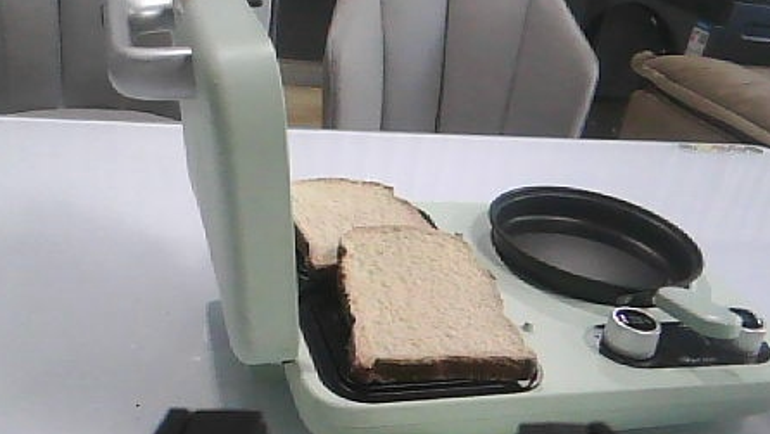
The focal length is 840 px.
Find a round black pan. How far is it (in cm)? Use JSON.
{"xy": [591, 246], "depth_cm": 68.4}
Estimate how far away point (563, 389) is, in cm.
49.4
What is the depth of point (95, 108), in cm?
171.9
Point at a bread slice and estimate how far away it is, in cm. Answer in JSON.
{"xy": [422, 303], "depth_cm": 50.9}
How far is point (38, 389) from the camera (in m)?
0.509
